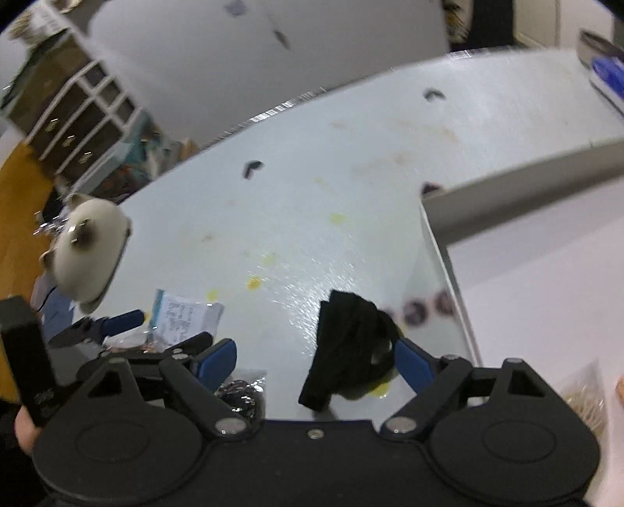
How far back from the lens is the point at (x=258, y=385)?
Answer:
about 22.9 centimeters
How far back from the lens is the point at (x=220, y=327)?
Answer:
about 26.6 centimeters
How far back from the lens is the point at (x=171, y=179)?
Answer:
about 42.4 centimeters
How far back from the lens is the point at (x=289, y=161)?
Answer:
about 33.3 centimeters
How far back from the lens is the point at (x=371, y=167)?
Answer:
about 28.6 centimeters
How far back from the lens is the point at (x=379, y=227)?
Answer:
about 25.3 centimeters
